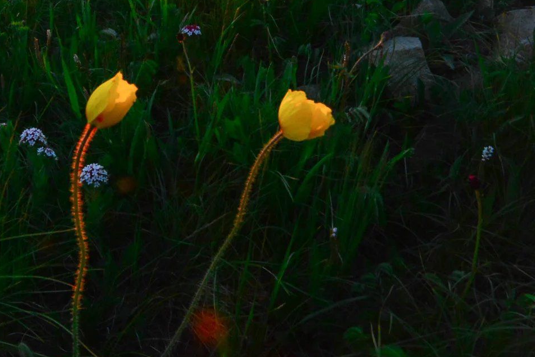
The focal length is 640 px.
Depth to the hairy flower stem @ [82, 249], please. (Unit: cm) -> 64.3 cm.
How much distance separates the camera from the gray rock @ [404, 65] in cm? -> 118.7 cm.
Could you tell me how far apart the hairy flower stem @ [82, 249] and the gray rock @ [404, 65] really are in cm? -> 76.8 cm.
